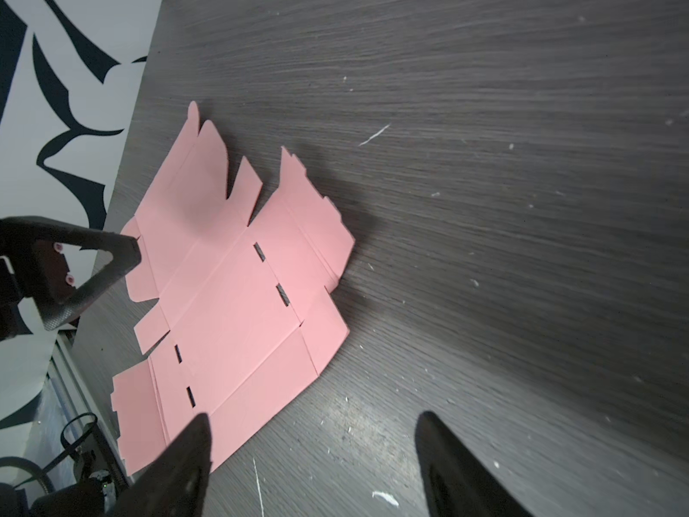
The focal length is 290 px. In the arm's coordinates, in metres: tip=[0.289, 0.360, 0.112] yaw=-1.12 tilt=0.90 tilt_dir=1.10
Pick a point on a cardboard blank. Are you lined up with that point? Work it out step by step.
Cardboard blank: at (240, 281)
Where the gripper would land, going straight down: (411, 380)
Offset right in the picture ≈ -0.148 m
Offset up in the picture ≈ 0.067 m
Picture right, in the arm's axes = (cos(yaw), sin(yaw)) = (cos(-1.12), sin(-1.12)) = (0.436, -0.900)
Picture up, in the arm's axes = (-sin(yaw), cos(yaw)) = (0.900, 0.436)
Move = offset right × picture right + offset up × picture up = -0.148 × (0.436, -0.900) + 0.067 × (0.900, 0.436) = (-0.004, 0.162) m
Target = tip + move = (0.289, 0.360) + (-0.004, 0.162) = (0.285, 0.522) m
Length of the move = √((-0.004)² + 0.162²) = 0.162 m
Lined up (within 0.02 m)? 0.162 ≥ 0.02, so no
